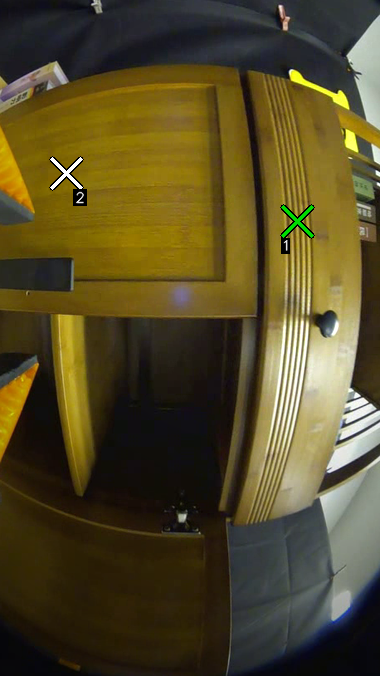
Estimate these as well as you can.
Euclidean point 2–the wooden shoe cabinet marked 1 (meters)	0.282
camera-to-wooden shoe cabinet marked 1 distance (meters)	0.233
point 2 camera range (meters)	0.211
